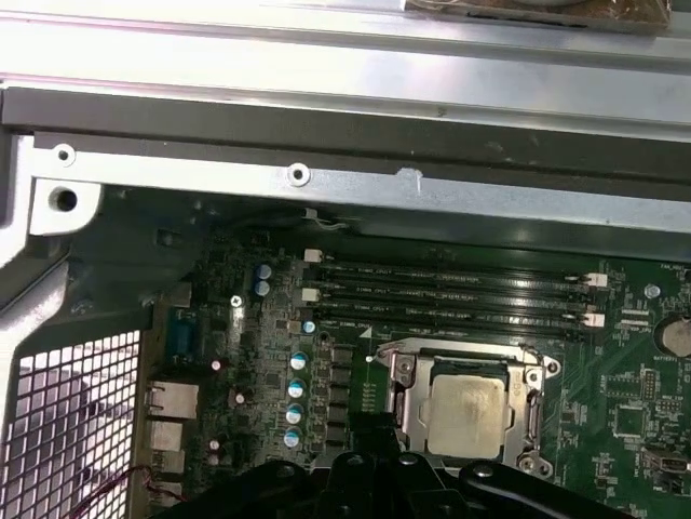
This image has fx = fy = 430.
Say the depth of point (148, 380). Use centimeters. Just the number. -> 20.7
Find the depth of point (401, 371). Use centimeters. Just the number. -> 22.7
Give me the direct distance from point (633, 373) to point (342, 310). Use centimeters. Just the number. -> 16.4
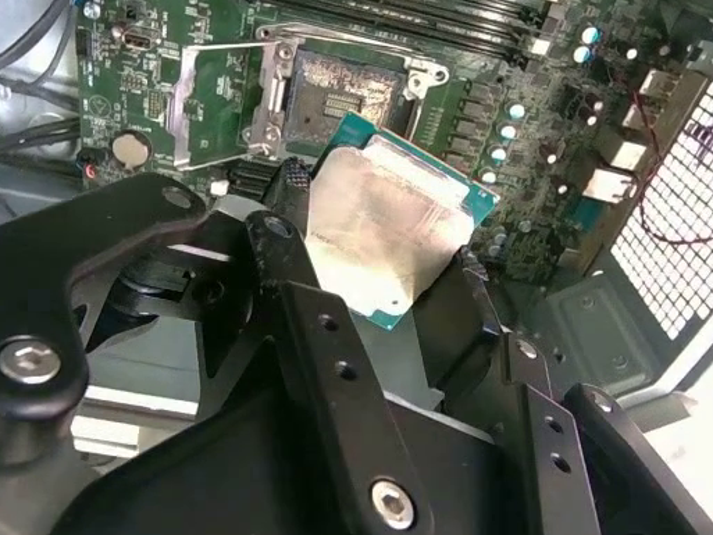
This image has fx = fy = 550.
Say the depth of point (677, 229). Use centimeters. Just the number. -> 26.4
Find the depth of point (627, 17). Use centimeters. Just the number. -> 27.7
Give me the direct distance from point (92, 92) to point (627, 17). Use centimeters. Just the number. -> 28.2
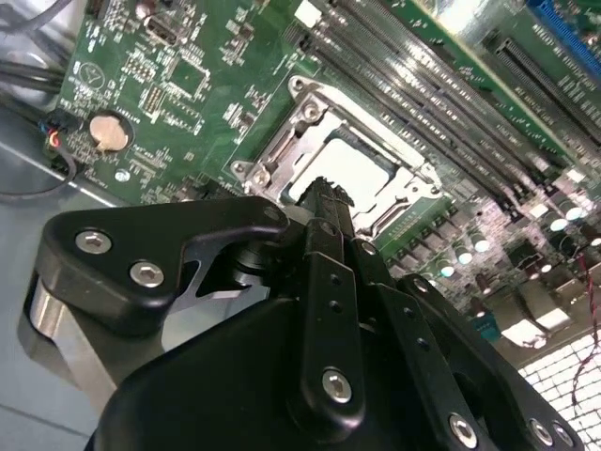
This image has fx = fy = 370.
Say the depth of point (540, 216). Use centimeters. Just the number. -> 21.0
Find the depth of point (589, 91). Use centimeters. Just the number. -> 17.1
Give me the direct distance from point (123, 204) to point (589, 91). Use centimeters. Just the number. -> 25.2
